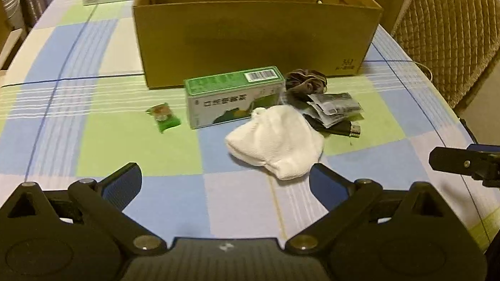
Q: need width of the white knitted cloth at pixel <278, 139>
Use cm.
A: 8.2
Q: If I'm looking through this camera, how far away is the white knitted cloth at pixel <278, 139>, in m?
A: 0.268
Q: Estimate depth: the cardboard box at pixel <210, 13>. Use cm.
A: 29.1
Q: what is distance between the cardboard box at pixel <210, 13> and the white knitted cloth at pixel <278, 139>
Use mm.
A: 157
